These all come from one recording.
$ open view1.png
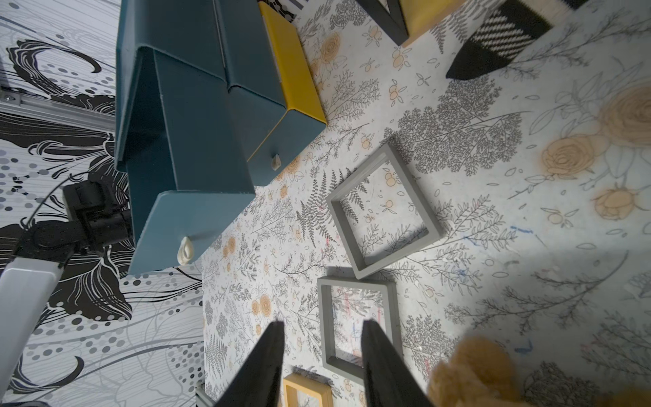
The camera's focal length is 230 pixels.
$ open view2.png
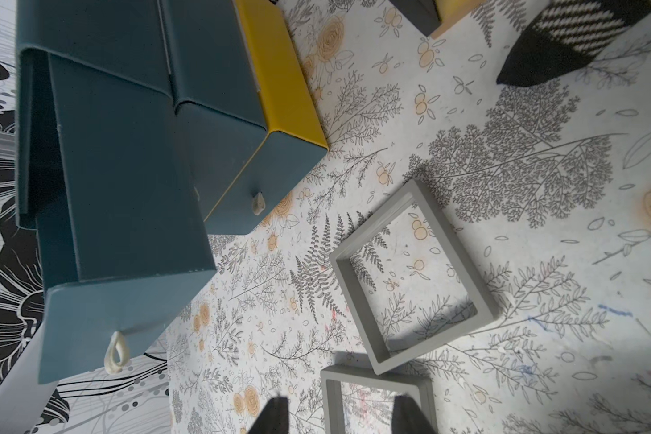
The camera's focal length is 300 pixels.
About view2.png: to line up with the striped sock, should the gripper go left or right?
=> Right.
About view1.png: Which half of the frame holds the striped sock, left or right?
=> Right.
